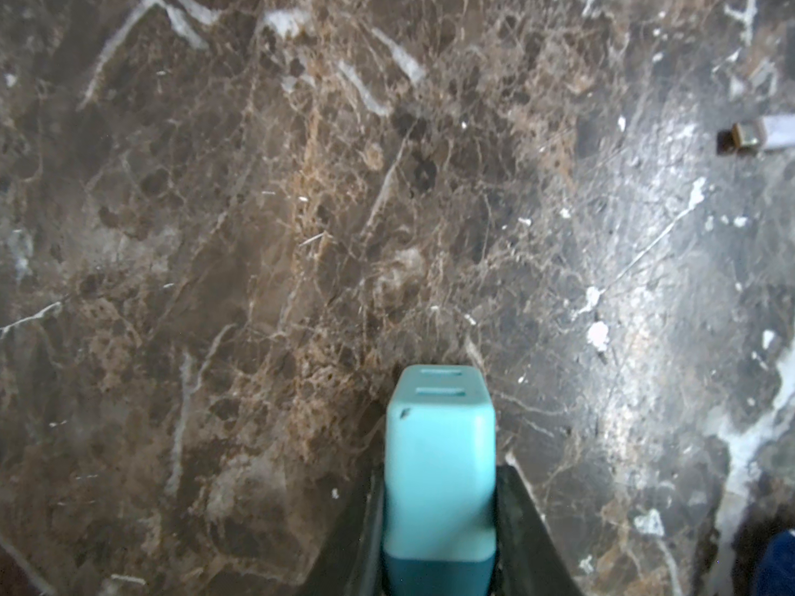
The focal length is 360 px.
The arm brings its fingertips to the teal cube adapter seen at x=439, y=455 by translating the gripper 0.00 m right, 0.02 m up and 0.01 m back.
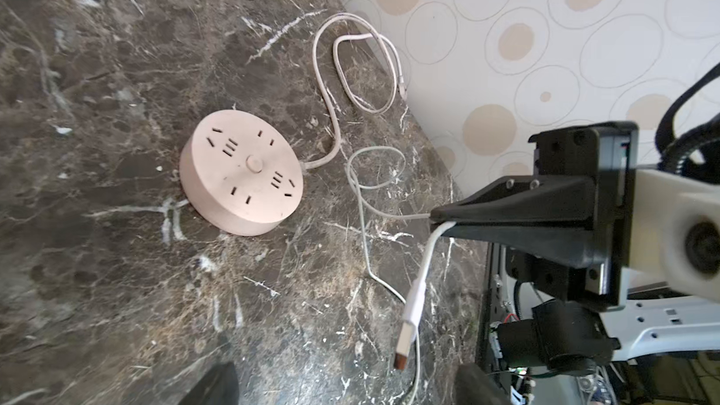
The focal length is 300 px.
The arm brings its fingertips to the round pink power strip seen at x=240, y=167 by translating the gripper 0.08 m left, 0.01 m up and 0.17 m forward.
